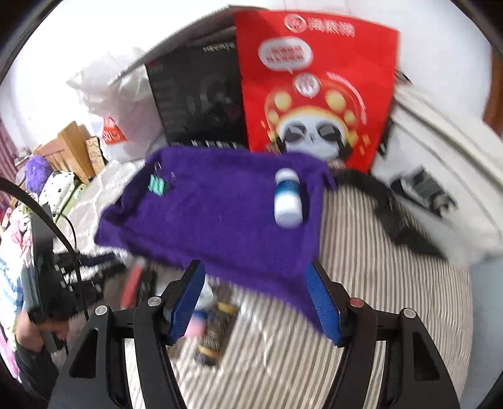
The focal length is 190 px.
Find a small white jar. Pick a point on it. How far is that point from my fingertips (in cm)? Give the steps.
Where the fingertips would meet: at (257, 266), depth ≈ 12.9 cm
Small white jar: at (287, 196), depth ≈ 24.9 cm
Ahead = object depth − fingertip depth = 24.9 − 12.9 = 12.0 cm
Right of the fingertips ≈ 4.0 cm
Down from the fingertips ≈ -5.9 cm
Straight-line distance = √(ahead² + right² + down²) = √(12.0² + 4.0² + (-5.9)²) = 14.0 cm
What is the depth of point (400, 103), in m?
0.19
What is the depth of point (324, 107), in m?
0.24
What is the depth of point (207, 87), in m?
0.28
